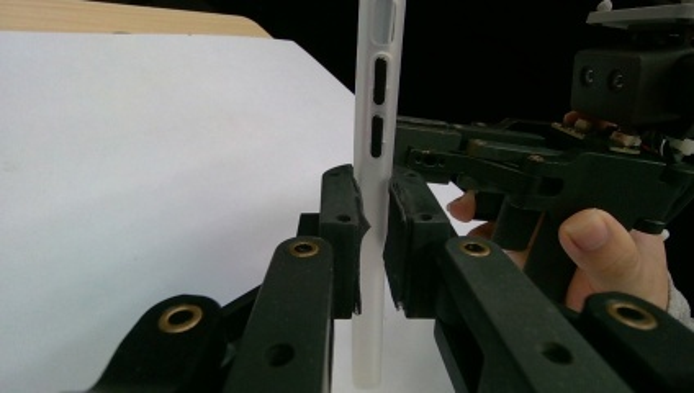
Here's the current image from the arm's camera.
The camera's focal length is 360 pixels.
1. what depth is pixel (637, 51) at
153mm
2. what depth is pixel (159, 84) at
340mm
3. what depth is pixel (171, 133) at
306mm
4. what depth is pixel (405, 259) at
85mm
